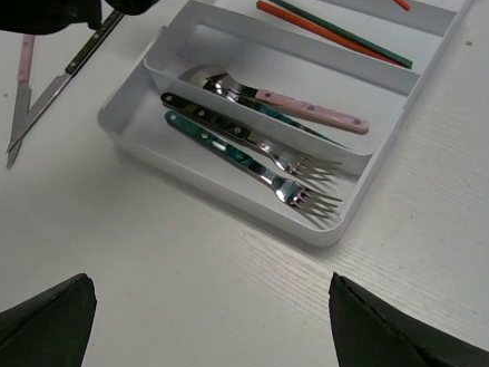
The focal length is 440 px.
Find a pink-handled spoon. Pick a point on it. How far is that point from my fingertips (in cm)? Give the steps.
Where the fingertips would meet: at (211, 285), depth ≈ 14.9 cm
Pink-handled spoon: at (296, 106), depth ≈ 42.7 cm
Forward = object depth − fingertip depth = 42.7 − 14.9 = 27.8 cm
Right of the fingertips ≈ 7.2 cm
Down from the fingertips ≈ -14.4 cm
Straight-line distance = √(forward² + right² + down²) = √(27.8² + 7.2² + (-14.4)²) = 32.1 cm
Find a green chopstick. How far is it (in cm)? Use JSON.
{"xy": [333, 30], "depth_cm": 46.4}
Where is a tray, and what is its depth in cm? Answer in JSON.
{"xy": [123, 129], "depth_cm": 47.6}
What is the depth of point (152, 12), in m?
0.54
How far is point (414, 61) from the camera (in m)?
0.43
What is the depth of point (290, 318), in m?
0.38
